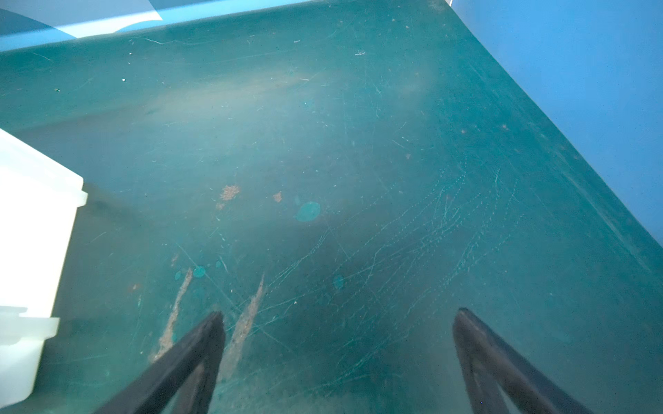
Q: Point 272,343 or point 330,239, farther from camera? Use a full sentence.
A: Measured from the camera, the farther of point 272,343 and point 330,239 is point 330,239.
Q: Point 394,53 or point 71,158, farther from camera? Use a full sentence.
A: Measured from the camera, the farther of point 394,53 and point 71,158 is point 394,53.
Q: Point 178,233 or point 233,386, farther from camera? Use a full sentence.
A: Measured from the camera, the farther of point 178,233 and point 233,386 is point 178,233.
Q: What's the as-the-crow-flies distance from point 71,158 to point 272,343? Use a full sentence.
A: Between point 71,158 and point 272,343, the distance is 24.4 cm.
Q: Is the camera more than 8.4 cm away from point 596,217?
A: yes
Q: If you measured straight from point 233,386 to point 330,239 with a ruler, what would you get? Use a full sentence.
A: The distance from point 233,386 to point 330,239 is 9.9 cm.
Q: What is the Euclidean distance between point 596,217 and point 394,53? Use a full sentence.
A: The estimated distance from point 394,53 to point 596,217 is 23.6 cm.
